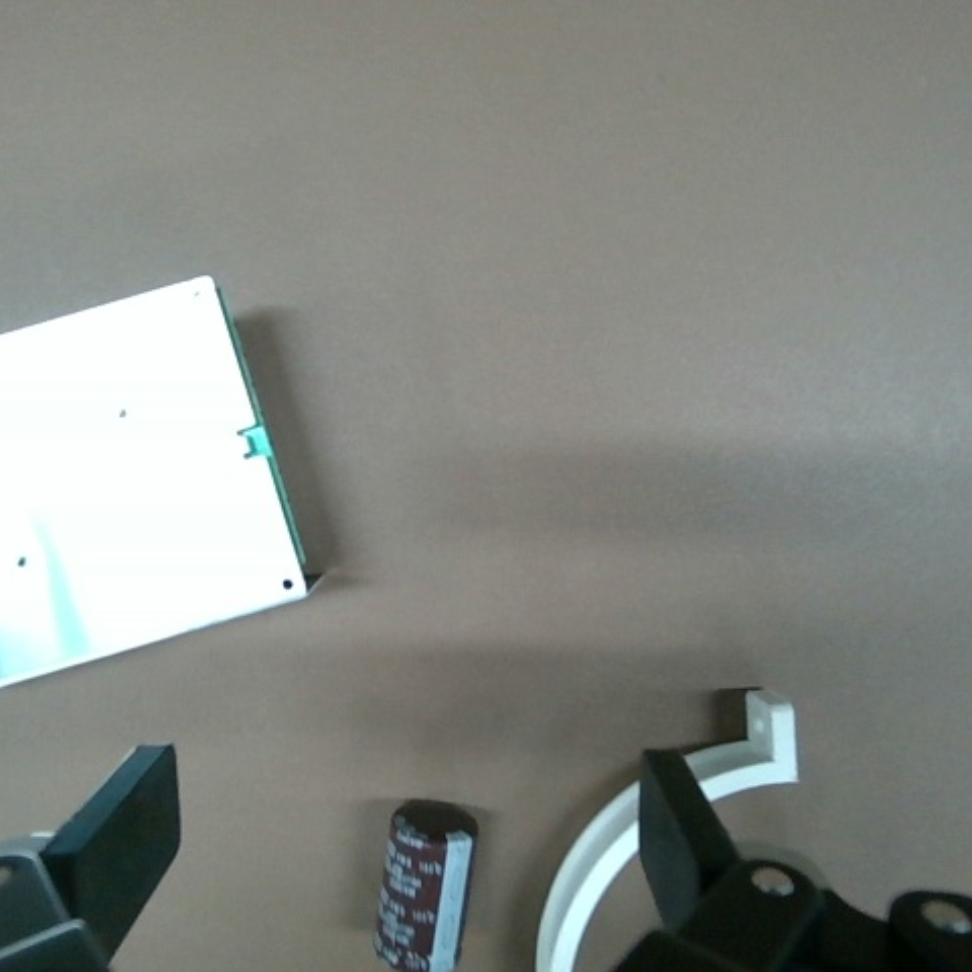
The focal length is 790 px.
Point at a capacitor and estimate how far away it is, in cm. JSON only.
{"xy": [432, 835], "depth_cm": 25.5}
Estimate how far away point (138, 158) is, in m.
0.26
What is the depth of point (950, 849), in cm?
28.7
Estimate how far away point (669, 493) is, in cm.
27.5
